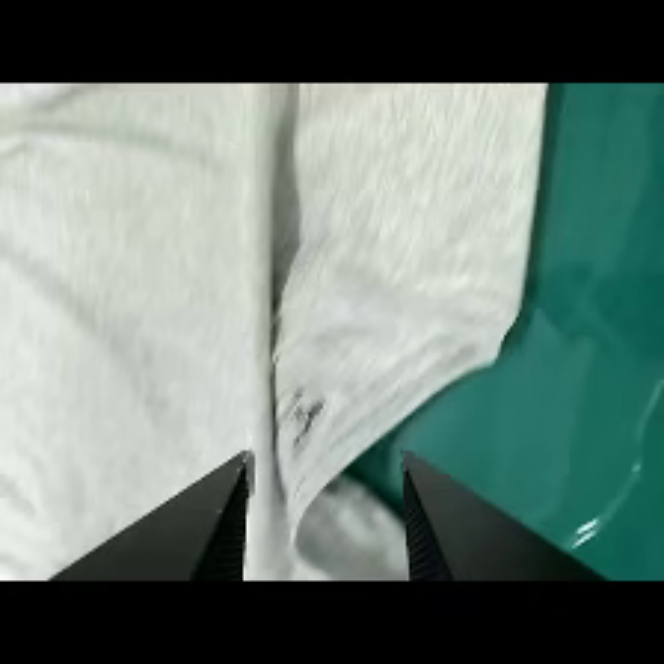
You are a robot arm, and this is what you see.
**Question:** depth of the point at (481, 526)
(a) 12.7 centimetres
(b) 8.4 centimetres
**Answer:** (a)

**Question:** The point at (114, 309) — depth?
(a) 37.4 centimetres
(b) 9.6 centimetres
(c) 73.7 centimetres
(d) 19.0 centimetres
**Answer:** (a)

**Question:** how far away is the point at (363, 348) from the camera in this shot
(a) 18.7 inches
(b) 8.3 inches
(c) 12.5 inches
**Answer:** (c)

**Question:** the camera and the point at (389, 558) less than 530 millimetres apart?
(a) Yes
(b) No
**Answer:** (a)

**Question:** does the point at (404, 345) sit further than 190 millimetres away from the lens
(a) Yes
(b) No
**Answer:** (a)

